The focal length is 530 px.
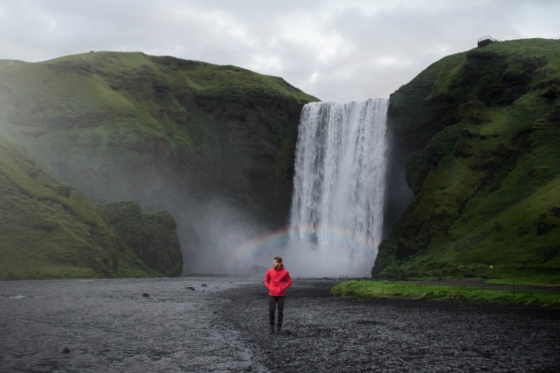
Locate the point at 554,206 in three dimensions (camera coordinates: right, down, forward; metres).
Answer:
(29.11, 2.14, 55.94)

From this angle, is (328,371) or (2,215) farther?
(2,215)

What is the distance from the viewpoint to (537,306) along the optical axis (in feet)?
96.7

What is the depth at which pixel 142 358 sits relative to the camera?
16.8 metres

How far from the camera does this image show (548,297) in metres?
31.4

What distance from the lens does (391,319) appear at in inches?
1043

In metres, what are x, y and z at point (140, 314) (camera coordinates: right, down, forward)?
(-7.77, 7.12, 29.41)

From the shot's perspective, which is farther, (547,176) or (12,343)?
(547,176)

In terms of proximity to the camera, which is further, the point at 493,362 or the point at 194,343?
the point at 194,343

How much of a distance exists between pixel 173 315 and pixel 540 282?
31.1m

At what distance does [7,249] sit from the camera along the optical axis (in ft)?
223

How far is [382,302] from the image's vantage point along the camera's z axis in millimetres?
36562

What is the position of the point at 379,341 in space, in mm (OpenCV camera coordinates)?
(3758, 5827, 19875)

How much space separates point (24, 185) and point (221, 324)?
64331mm

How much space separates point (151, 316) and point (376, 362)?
15989 mm

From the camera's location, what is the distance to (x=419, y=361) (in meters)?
15.9

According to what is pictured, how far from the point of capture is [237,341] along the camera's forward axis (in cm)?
2008

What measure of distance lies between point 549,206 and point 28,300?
5112 cm

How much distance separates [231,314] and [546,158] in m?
56.4

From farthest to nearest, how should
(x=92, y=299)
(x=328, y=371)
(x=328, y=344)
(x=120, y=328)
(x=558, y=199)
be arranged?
(x=558, y=199) → (x=92, y=299) → (x=120, y=328) → (x=328, y=344) → (x=328, y=371)

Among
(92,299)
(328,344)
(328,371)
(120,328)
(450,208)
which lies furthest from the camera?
(450,208)

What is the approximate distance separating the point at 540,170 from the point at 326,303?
45.0m

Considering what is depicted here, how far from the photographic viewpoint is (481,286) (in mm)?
41281
